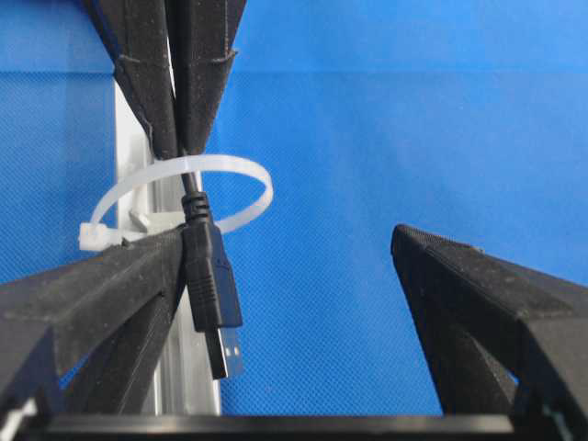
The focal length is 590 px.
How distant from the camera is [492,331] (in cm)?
9.3

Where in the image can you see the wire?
(210, 275)

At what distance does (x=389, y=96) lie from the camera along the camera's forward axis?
0.276 metres

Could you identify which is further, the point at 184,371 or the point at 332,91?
the point at 332,91

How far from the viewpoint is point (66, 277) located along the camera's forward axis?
0.098 m

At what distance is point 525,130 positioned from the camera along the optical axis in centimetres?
27.7

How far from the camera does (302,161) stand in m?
0.252

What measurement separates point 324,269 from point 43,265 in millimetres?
105

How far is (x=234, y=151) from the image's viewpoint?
0.819 ft

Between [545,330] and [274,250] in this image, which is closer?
[545,330]

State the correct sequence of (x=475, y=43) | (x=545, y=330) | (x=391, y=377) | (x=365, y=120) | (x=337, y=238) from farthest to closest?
(x=475, y=43) > (x=365, y=120) > (x=337, y=238) > (x=391, y=377) > (x=545, y=330)

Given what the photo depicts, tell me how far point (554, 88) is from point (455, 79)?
2.08 inches

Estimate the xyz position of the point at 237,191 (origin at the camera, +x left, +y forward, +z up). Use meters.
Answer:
(0.019, 0.240, 0.010)

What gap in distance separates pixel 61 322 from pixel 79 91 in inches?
7.64

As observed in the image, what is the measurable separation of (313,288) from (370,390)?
1.68 inches

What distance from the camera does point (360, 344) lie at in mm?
216

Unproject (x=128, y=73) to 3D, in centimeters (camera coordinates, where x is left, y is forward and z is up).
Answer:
(4.0, 14.9, 3.7)

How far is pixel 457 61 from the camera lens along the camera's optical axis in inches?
11.55
